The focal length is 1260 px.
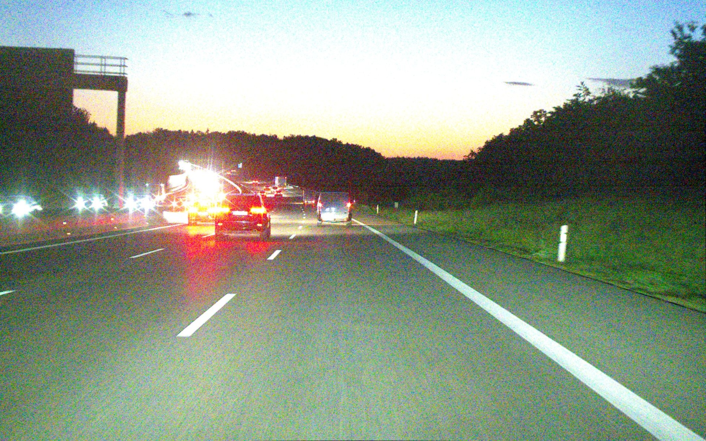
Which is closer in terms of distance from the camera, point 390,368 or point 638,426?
point 638,426

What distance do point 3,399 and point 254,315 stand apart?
6952mm

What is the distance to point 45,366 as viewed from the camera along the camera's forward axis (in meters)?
11.2

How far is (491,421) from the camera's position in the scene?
28.4 ft

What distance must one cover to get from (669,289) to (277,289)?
23.1 ft

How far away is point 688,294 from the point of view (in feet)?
70.3

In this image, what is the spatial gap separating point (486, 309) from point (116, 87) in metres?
50.3

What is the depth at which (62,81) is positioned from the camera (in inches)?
2560

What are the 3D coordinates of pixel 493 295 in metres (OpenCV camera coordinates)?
(2.26, 1.25, 19.89)

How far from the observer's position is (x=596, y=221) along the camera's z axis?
152ft

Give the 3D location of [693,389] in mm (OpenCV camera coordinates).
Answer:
(2804, 1408, 10304)

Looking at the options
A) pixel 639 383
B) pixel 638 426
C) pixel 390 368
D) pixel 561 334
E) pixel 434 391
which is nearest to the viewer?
pixel 638 426

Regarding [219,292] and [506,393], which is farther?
[219,292]

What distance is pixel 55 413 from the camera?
8.76 m

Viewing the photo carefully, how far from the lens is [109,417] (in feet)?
28.4

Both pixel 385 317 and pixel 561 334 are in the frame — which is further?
pixel 385 317

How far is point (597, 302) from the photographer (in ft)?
62.5

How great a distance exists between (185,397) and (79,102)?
58924 millimetres

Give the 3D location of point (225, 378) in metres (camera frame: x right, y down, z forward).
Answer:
(-1.05, 1.35, 10.54)

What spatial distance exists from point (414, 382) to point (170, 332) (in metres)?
4.59

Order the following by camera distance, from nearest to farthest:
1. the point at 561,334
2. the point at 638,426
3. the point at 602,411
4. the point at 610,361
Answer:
the point at 638,426, the point at 602,411, the point at 610,361, the point at 561,334

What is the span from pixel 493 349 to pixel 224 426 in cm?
498

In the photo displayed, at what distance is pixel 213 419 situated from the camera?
863 centimetres
